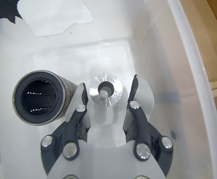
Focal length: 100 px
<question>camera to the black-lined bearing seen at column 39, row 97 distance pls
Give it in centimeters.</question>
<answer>~10.6 centimeters.</answer>
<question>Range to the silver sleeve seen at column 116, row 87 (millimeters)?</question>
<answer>~109 millimeters.</answer>
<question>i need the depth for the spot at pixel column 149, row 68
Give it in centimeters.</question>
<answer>~12.7 centimeters.</answer>
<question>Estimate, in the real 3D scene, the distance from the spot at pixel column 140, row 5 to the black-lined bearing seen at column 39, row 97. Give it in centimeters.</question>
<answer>~15.7 centimeters.</answer>
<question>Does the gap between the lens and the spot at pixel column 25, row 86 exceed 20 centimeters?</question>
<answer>No.</answer>
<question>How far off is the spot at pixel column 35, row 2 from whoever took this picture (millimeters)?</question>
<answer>~84 millimeters.</answer>
